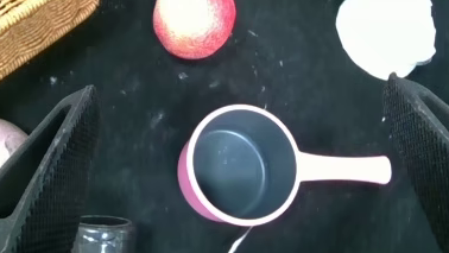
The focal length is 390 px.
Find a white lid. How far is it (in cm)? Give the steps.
Pixel: (386, 25)
Edges: (336, 29), (435, 29)
Apparent size = 435 − 336 = 99 px
Real size ≈ 10.8 cm
Distance = focal length × real size / apparent size = 390 × 10.8 / 99 = 42.5 cm
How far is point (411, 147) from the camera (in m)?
0.105
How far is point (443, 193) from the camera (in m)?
0.092
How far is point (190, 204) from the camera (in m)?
0.307
